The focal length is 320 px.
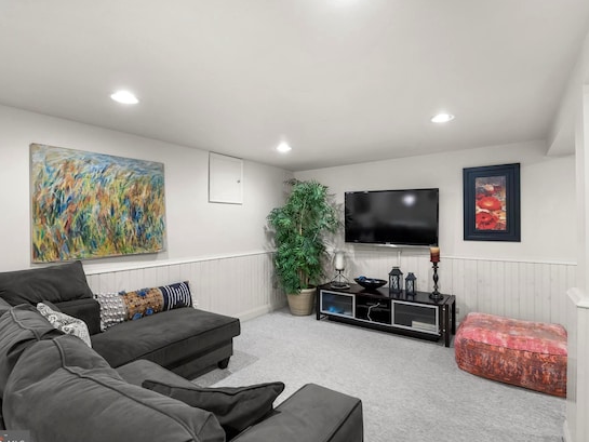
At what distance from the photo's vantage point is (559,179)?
3.32 meters

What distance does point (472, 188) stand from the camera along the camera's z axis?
12.4 ft

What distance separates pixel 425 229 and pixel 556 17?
286 centimetres

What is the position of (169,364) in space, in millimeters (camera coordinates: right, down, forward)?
(-980, 1129, 2487)

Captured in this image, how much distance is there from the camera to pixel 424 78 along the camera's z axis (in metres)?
1.98

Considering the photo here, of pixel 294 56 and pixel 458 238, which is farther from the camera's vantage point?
pixel 458 238

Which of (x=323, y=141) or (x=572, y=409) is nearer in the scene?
(x=572, y=409)

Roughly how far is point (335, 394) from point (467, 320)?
100 inches

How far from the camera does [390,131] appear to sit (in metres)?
3.13

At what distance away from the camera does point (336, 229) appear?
4877 mm

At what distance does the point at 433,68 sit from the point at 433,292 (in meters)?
2.74

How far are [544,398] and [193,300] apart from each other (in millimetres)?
3312

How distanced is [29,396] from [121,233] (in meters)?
2.56

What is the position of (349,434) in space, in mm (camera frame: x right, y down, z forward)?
(211, 814, 1188)

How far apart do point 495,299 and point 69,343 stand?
4067mm

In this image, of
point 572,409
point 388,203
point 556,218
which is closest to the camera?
point 572,409

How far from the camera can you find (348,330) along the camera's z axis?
3.97m

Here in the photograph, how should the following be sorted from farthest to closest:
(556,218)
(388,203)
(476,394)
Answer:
(388,203) > (556,218) > (476,394)

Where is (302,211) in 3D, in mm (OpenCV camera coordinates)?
(121, -145, 4754)

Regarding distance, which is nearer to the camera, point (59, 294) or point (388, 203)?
point (59, 294)

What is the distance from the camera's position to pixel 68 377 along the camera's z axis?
87 centimetres

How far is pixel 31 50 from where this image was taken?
1.70 m

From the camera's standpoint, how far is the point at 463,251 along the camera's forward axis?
3.88m
